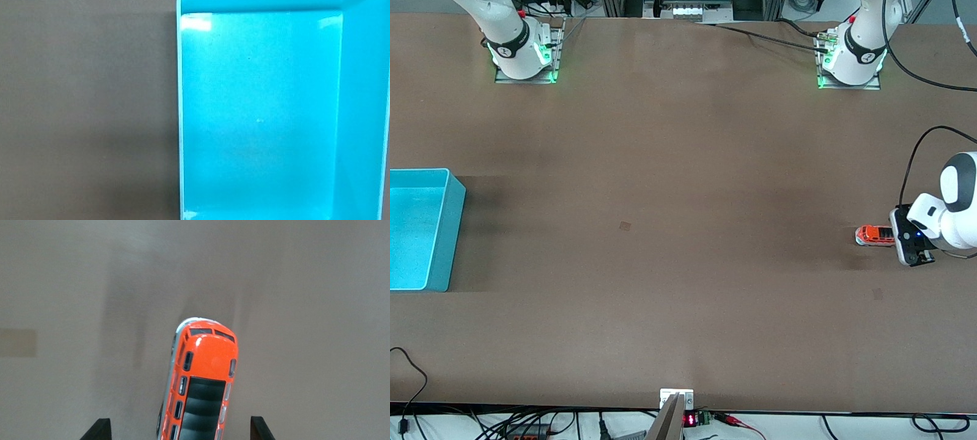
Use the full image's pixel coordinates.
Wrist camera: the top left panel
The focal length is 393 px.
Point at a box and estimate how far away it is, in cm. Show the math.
Location: (366, 118)
Opposite edges: (179, 127), (388, 122)
Span in the image = √((388 - 179)² + (127 - 122)²) = 209 px
Real span ≈ 25.2 cm
Depth = focal length · real span / span in the image = 393 · 25.2 / 209 = 47.4 cm
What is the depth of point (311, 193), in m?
0.56
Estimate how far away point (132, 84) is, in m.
0.53
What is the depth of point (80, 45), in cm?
52.3
